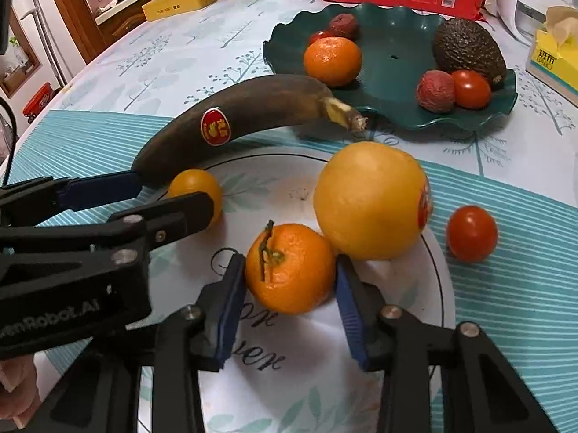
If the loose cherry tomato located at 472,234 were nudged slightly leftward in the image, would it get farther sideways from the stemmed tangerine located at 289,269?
no
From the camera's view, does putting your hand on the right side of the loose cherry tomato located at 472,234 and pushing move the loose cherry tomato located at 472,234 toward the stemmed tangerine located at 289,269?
yes
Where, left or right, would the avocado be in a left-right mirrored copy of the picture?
left
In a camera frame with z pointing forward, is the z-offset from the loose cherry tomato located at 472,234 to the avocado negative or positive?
positive
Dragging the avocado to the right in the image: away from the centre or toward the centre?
away from the centre
